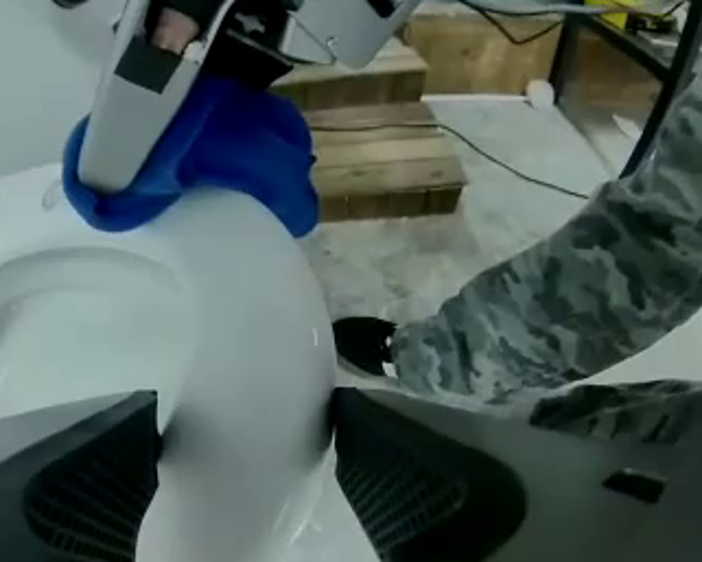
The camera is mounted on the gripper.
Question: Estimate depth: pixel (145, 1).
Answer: 6.7 centimeters.

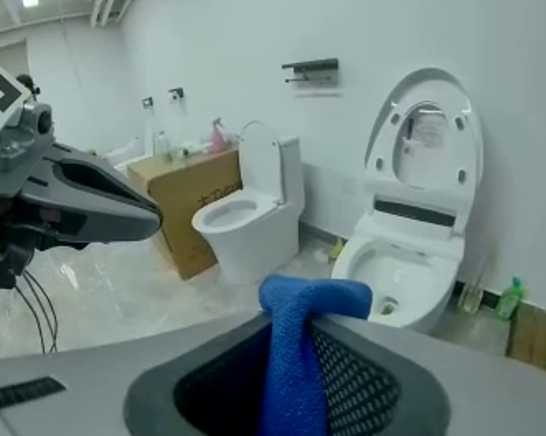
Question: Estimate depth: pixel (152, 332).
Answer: 118.5 centimeters.

